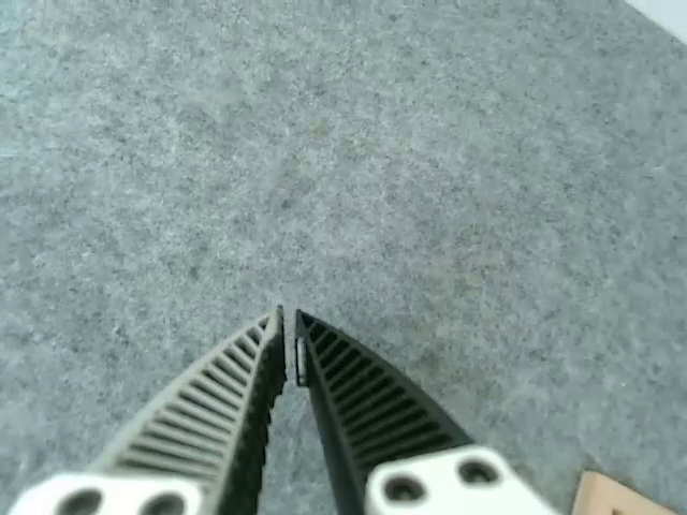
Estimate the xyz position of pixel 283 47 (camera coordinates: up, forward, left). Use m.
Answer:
(0.095, 0.216, 0.025)

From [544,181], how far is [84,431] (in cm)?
20.8

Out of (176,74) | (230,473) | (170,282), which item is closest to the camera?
(230,473)

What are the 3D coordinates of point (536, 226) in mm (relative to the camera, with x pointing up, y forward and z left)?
(15, 213, -86)

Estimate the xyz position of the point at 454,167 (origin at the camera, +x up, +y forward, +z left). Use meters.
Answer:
(0.041, 0.213, -0.050)

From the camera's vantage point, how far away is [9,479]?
0.149 m

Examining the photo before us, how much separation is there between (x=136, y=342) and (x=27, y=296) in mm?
40

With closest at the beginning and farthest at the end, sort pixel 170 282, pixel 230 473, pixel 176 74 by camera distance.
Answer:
pixel 230 473
pixel 170 282
pixel 176 74

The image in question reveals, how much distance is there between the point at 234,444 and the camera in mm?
85

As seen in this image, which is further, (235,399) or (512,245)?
(512,245)

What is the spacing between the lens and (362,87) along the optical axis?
21.7 cm

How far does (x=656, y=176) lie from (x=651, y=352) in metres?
0.089

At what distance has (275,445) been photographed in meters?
0.166

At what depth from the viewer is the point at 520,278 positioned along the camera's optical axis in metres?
0.203

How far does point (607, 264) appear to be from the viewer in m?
0.215

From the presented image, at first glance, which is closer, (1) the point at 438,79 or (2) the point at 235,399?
(2) the point at 235,399

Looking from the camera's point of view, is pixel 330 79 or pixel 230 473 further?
pixel 330 79

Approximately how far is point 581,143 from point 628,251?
0.183 feet

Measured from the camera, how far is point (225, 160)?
0.193 metres

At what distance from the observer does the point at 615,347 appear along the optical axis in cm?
20.2

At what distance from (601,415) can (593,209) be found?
0.299 ft

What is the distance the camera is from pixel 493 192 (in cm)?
21.3

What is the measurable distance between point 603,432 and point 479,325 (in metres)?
0.063
